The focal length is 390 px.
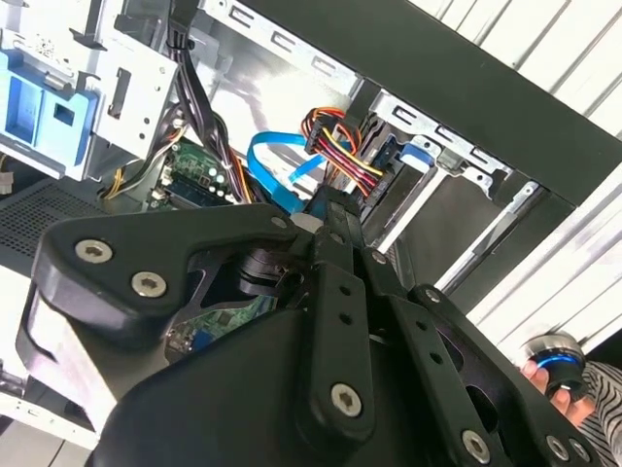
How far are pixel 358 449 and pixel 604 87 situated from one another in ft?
1.317

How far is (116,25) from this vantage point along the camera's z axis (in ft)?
0.644

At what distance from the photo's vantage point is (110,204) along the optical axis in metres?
0.400

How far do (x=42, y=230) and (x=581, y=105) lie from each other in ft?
1.607

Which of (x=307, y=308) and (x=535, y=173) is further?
(x=535, y=173)

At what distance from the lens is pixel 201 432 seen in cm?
5.7

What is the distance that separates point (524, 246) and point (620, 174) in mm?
237

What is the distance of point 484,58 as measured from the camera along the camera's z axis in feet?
0.570

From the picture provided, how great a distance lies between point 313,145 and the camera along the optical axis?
229 millimetres

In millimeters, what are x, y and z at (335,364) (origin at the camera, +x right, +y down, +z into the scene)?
(5, 25, 71)

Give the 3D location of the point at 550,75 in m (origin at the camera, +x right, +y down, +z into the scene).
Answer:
(0.211, -0.136, 0.333)

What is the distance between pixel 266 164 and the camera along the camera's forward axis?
395 millimetres

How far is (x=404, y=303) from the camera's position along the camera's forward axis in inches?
4.12

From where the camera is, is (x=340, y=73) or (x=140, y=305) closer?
(x=140, y=305)

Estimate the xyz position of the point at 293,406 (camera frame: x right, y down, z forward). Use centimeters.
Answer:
(-0.3, 3.1, 6.7)

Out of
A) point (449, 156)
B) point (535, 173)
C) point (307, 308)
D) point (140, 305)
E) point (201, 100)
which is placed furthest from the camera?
point (201, 100)

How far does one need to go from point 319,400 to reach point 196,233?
0.164 ft

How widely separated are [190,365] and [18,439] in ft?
6.349

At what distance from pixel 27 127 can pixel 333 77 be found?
0.180 metres

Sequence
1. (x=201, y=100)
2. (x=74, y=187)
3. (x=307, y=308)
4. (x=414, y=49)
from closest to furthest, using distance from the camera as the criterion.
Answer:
(x=307, y=308)
(x=414, y=49)
(x=201, y=100)
(x=74, y=187)

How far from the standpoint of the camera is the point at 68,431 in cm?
36.3

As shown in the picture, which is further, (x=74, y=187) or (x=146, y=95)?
(x=74, y=187)

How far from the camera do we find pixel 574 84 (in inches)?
13.15
